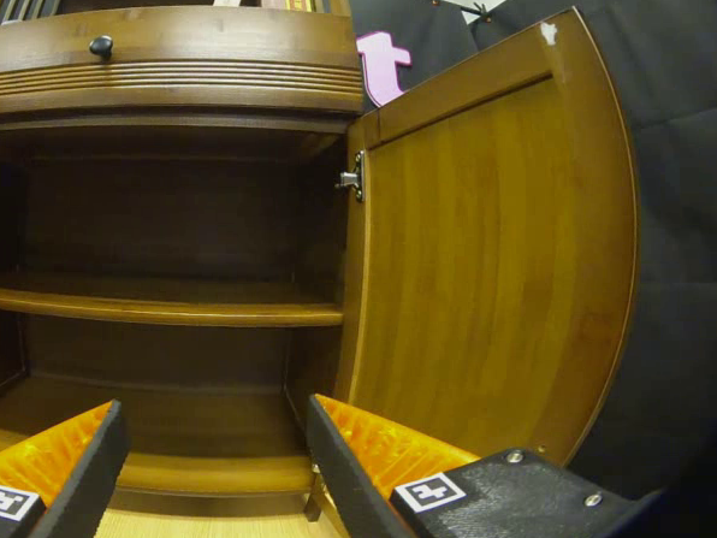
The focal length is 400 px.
The dark knob at [101, 43] — depth?
(A) 431 mm (B) 265 mm
Answer: B
Which object lies further away from the lens, the spot at pixel [15, 320] or the spot at pixel [58, 313]?
(A) the spot at pixel [15, 320] (B) the spot at pixel [58, 313]
Answer: A
Distance of the spot at pixel [241, 295] from camera < 200 mm?
(A) No (B) Yes
Answer: A
checking depth order, the brown wooden shoe cabinet at [138, 77] or the spot at pixel [110, 355] nearer the camera?
(A) the brown wooden shoe cabinet at [138, 77] (B) the spot at pixel [110, 355]
Answer: A
Tell me the distance from the camera to the spot at pixel [403, 372].
(A) 331 mm (B) 177 mm
Answer: A
Give the depth of the spot at pixel [282, 230] relative to the camera.
(A) 1258 mm (B) 3603 mm (C) 743 mm (D) 2129 mm
Answer: C
In this image, is the spot at pixel [288, 229] over 300 mm away from the camera?
(A) Yes (B) No
Answer: A
